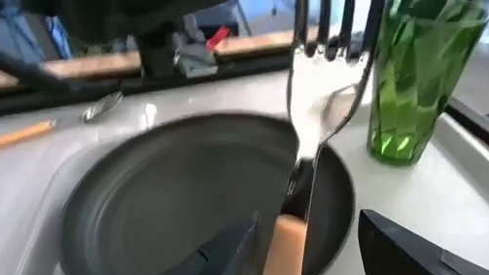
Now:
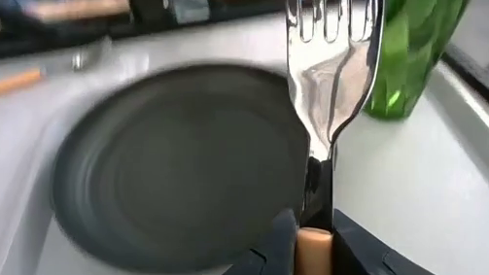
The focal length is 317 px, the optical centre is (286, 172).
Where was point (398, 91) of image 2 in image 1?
[407, 139]
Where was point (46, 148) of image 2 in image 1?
[53, 197]
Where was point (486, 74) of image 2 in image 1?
[486, 121]
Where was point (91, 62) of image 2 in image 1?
[102, 115]
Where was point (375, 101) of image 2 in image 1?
[385, 147]
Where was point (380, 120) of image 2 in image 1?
[391, 167]
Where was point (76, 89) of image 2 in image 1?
[85, 140]
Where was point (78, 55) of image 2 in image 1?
[89, 109]
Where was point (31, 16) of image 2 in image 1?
[46, 73]
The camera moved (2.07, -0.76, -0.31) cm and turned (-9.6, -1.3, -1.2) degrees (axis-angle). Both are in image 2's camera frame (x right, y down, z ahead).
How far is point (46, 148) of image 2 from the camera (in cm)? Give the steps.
Match in image 1: (53, 197)
Lens distortion: small
With the camera's turn undone = (53, 197) rotated by (9.6, 1.3, 1.2) degrees = (64, 139)
Disparity in x = 64 - 46 = 18 px
Pixels from centre = 64 - 286 = -222 px
Depth = (focal length * move right - pixels from centre * move ahead) / disparity = (317 * 2.07 - (-222) * (-0.31)) / 18 = (656.19 - 68.82) / 18 = 587.37 / 18 = 32.6 cm
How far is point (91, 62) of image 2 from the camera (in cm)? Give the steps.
Match in image 1: (102, 115)
Lens distortion: small
With the camera's turn undone = (102, 115) rotated by (9.6, 1.3, 1.2) degrees = (105, 55)
Disparity in x = 105 - 91 = 14 px
Pixels from centre = 105 - 286 = -181 px
Depth = (focal length * move right - pixels from centre * move ahead) / disparity = (317 * 2.07 - (-181) * (-0.31)) / 14 = (656.19 - 56.11) / 14 = 600.08 / 14 = 42.9 cm
